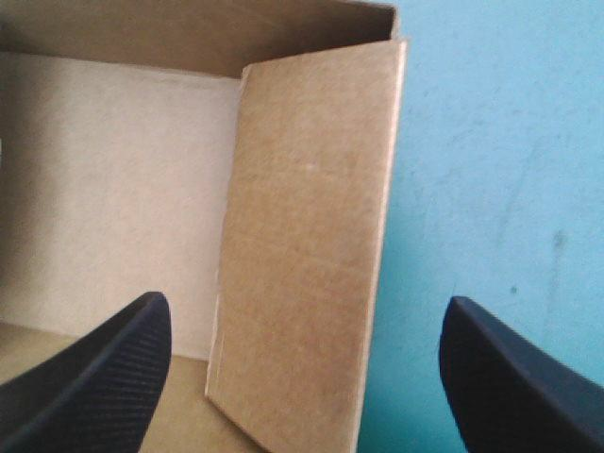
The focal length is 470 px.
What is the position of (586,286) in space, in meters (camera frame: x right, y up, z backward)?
(0.159, -0.046, -0.263)

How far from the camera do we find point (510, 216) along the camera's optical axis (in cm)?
26.7

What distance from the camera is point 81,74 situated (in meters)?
0.287

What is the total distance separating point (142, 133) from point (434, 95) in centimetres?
17.5

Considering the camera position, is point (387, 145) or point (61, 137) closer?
point (387, 145)

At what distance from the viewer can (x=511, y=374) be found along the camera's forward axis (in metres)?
0.087

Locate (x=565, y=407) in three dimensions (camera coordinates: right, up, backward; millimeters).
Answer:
(41, -31, -73)

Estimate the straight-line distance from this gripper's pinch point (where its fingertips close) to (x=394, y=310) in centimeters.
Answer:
16.5

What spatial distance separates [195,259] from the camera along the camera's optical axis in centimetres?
28.1

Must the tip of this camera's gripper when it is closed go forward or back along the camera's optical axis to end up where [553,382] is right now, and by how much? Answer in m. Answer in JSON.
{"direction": "back", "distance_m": 0.042}

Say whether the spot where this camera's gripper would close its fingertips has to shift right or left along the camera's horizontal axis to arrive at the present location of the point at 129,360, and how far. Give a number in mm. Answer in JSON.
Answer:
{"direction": "left", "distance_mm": 36}

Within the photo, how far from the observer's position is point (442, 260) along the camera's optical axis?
0.271 meters

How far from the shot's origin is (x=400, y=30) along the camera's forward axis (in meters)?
0.276

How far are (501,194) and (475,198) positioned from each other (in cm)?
1.5

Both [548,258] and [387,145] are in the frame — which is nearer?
[387,145]

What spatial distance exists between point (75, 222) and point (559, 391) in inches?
11.01

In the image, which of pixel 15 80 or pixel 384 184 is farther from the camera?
pixel 15 80

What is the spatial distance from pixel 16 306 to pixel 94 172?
99mm

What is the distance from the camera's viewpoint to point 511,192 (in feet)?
0.874

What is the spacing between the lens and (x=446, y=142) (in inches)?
10.64

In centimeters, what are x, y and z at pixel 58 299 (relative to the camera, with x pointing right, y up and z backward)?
(-15.1, -5.9, -29.2)

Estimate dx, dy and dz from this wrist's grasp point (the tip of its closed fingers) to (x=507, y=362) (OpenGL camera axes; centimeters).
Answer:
(3.7, 0.2, 3.4)

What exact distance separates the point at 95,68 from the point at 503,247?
26.4 centimetres

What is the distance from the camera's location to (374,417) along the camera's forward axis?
277mm

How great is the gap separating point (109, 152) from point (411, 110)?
0.603 ft
